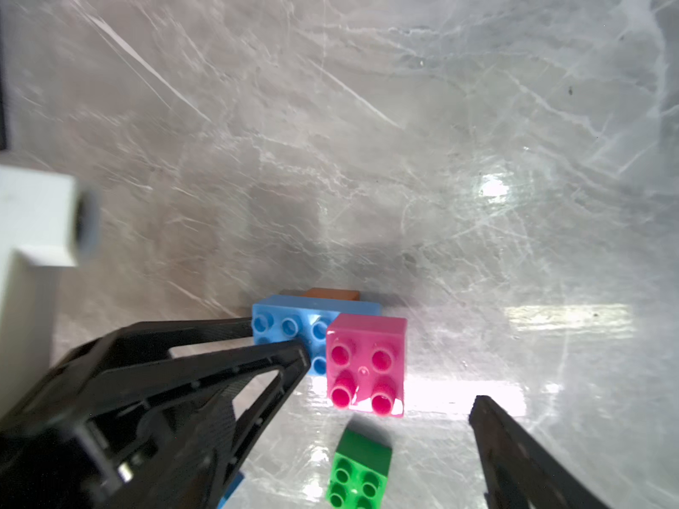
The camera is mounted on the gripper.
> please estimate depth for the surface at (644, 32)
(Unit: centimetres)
Depth: 11.5 cm.
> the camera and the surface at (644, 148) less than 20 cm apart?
Yes.
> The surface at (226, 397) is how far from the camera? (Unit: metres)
Depth: 0.095 m.
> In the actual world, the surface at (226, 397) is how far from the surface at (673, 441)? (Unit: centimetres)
The distance is about 19.8 cm.
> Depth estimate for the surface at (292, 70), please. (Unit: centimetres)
About 17.1 cm.
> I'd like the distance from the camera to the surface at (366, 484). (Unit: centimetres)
Its depth is about 16.3 cm.
